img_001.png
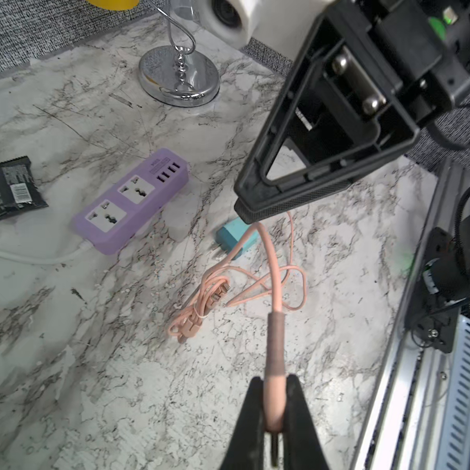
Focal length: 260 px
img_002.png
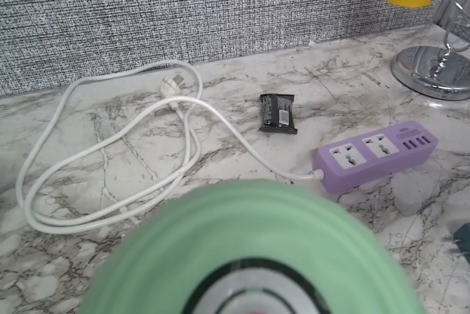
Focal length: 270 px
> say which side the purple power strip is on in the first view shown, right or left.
left
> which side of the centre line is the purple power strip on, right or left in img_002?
right
